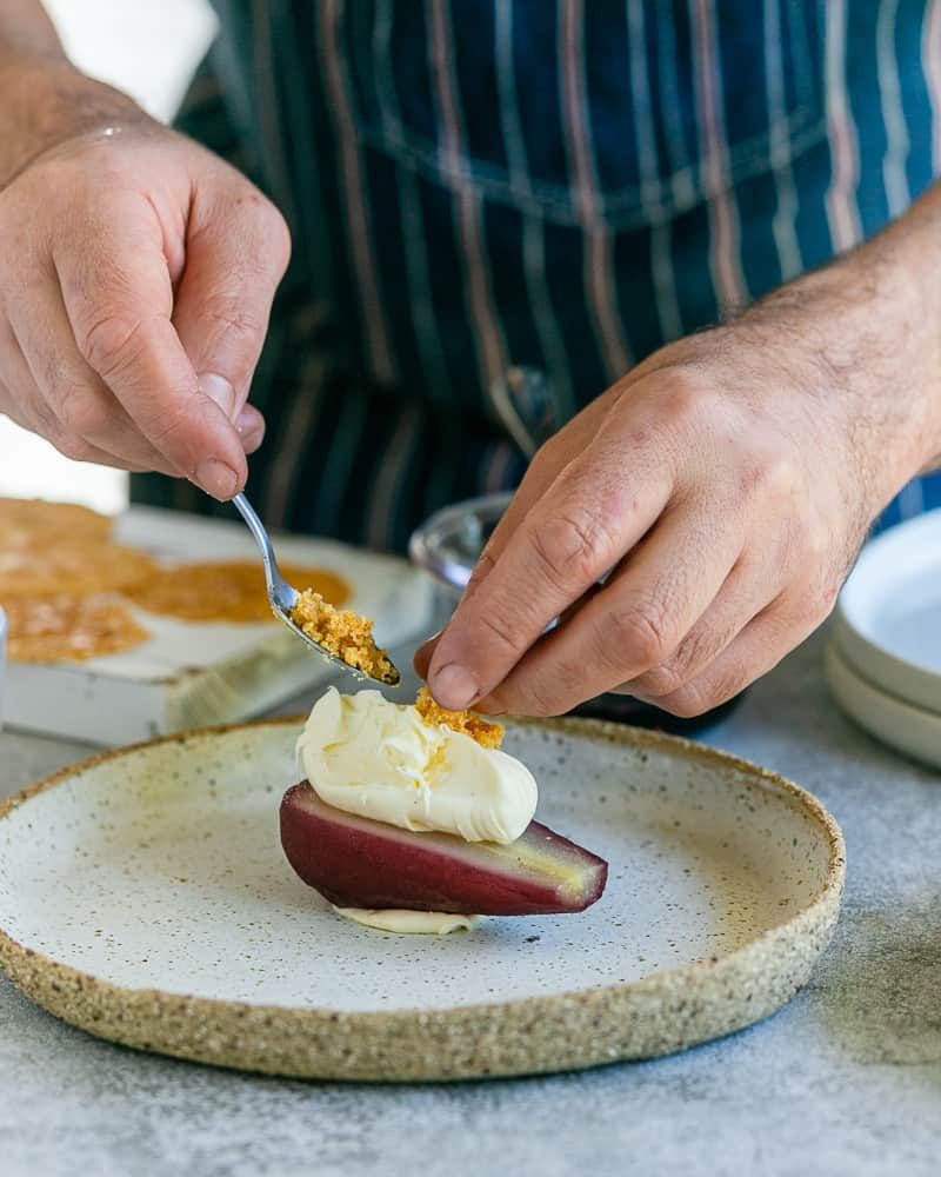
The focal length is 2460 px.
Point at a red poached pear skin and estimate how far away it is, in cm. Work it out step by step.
Location: (434, 865)
Endpoints: (281, 844), (604, 889)
Apparent size = √((604 - 281)² + (889 - 844)²) = 326 px
Physical size ≈ 7.7 cm
Distance from the camera = focal length × physical size / apparent size = 2460 × 7.7 / 326 = 58.1 cm
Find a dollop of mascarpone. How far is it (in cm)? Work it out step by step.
Location: (413, 770)
Endpoints: (302, 732), (533, 812)
Apparent size = √((533 - 302)² + (812 - 732)²) = 244 px
Physical size ≈ 5.8 cm
Distance from the camera = focal length × physical size / apparent size = 2460 × 5.8 / 244 = 58.5 cm
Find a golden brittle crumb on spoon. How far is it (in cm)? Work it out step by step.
Location: (342, 636)
Endpoints: (298, 599), (398, 679)
Apparent size = √((398 - 298)² + (679 - 599)²) = 128 px
Physical size ≈ 3.2 cm
Distance from the camera = focal length × physical size / apparent size = 2460 × 3.2 / 128 = 61.5 cm
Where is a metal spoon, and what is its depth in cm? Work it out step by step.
Location: (291, 596)
Endpoints: (232, 501), (385, 685)
Apparent size = √((385 - 232)² + (685 - 501)²) = 239 px
Physical size ≈ 6.1 cm
Distance from the camera = focal length × physical size / apparent size = 2460 × 6.1 / 239 = 62.8 cm
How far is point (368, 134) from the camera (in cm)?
85.5
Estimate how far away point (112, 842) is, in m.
0.628
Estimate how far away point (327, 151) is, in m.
0.874
